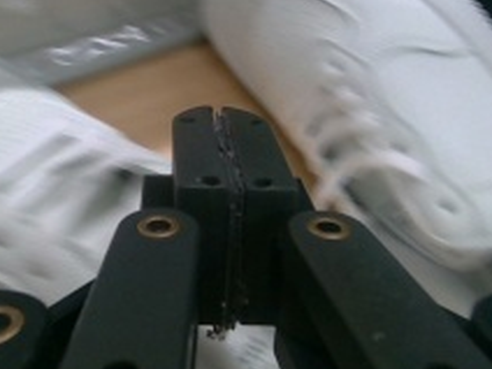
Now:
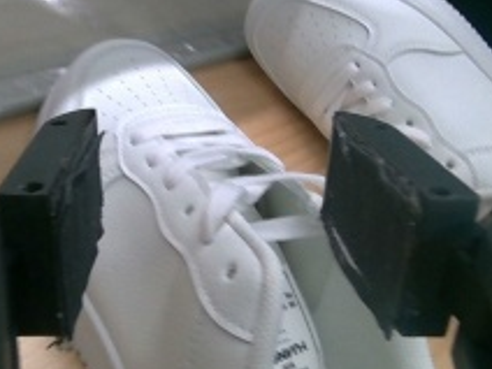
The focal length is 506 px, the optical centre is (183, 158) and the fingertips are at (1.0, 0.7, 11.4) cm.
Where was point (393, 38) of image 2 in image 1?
[382, 32]
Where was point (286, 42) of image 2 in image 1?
[250, 31]
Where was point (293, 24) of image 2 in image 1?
[259, 8]
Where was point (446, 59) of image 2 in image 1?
[450, 61]
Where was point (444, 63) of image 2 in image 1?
[447, 68]
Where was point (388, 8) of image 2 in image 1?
out of view
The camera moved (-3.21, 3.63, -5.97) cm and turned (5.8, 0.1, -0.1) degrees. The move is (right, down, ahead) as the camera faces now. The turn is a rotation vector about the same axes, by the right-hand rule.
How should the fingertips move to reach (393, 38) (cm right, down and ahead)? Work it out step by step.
In image 1: (382, 32)
Lens distortion: small
With the camera's turn undone = (382, 32) rotated by (-5.8, -0.1, 0.1) degrees = (377, 86)
Shift in y = 86 - 38 = 48 px
Pixels from centre = 86 - 158 = -72 px
Depth = (focal length × move down - pixels from centre × move ahead) / shift = (506 × 3.63 - (-72) × (-5.97)) / 48 = (1836.78 - 429.84) / 48 = 1406.94 / 48 = 29.3 cm
Right of the camera = (x - centre x) × depth / focal length = (393 - 183) × 29.3 / 506 = 12.2 cm
Down from the camera = (y - centre y) × depth / focal length = (38 - 158) × 29.3 / 506 = -6.9 cm
From the fingertips = (right, down, depth) - fingertips = (12.2, -6.9, 29.3) - (1.0, 0.7, 11.4) = (11.2, -7.6, 17.9) cm
Between the fingers? no
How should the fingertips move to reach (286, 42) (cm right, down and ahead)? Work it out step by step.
In image 1: (250, 31)
Lens distortion: small
With the camera's turn undone = (250, 31) rotated by (-5.8, -0.1, 0.1) degrees = (248, 84)
Shift in y = 84 - 42 = 42 px
Pixels from centre = 84 - 158 = -74 px
Depth = (focal length × move down - pixels from centre × move ahead) / shift = (506 × 3.63 - (-74) × (-5.97)) / 42 = (1836.78 - 441.78) / 42 = 1395 / 42 = 33.2 cm
Right of the camera = (x - centre x) × depth / focal length = (286 - 183) × 33.2 / 506 = 6.8 cm
Down from the camera = (y - centre y) × depth / focal length = (42 - 158) × 33.2 / 506 = -7.6 cm
From the fingertips = (right, down, depth) - fingertips = (6.8, -7.6, 33.2) - (1.0, 0.7, 11.4) = (5.8, -8.3, 21.8) cm
Between the fingers? no
